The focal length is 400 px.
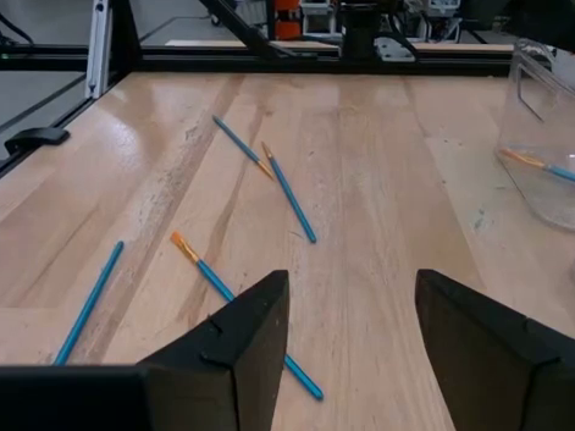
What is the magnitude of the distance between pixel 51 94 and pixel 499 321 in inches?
139.22

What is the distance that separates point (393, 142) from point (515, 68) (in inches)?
5.30

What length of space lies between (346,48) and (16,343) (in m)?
0.550

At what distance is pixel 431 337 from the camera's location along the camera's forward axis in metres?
0.092

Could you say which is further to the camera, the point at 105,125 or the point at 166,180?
the point at 105,125

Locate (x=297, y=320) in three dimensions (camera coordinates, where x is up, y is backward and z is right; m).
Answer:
(-0.065, -0.245, 0.007)

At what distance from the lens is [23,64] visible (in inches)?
25.95

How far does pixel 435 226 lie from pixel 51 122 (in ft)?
1.519

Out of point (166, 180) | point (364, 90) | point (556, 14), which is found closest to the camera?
point (556, 14)

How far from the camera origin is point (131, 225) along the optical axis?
33.0cm

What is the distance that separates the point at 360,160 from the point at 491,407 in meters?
0.347

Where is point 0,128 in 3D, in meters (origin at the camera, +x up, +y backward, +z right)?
(0.505, -2.396, -1.665)

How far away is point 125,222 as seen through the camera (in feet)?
1.093

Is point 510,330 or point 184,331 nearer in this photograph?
point 510,330

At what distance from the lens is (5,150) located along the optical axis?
452 mm

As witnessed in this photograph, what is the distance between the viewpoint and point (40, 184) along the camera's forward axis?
0.385 meters

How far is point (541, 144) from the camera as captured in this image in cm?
30.4

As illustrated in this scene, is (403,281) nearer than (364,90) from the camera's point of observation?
Yes

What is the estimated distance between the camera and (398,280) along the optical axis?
268 mm

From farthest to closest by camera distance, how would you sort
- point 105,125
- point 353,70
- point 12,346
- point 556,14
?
point 353,70
point 105,125
point 556,14
point 12,346

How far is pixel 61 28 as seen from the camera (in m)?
3.656

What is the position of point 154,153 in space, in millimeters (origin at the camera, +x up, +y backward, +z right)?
(66, -428, -140)

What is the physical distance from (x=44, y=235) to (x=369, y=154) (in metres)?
0.302
